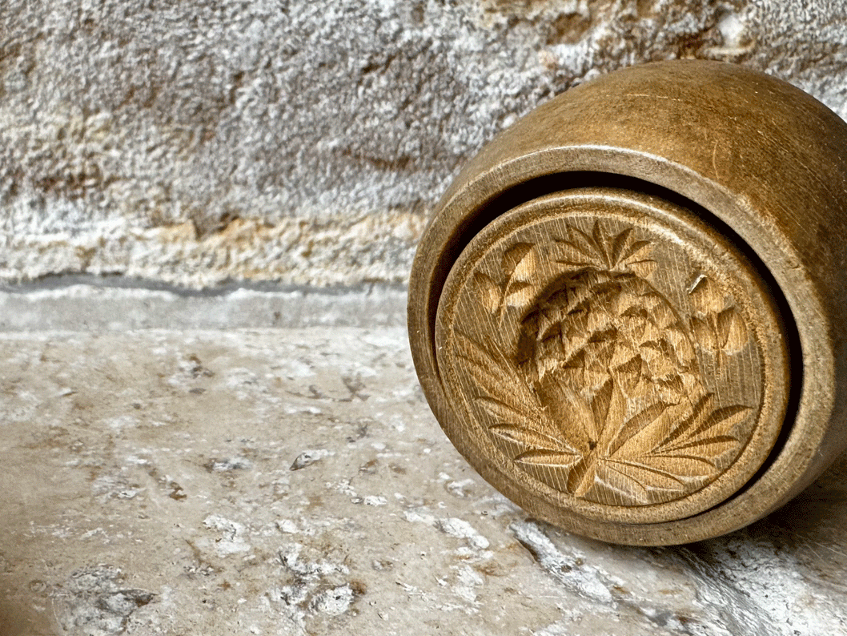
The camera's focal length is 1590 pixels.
How far does the circular carved disc at pixel (610, 356) lie from the point of view of this shot? 19.5 cm
How distant is the round wooden stamp at pixel (661, 302) from the spot at (588, 257)? 1.0 cm
distance from the spot at (632, 219) to the spot at (457, 548)? 5.0 cm
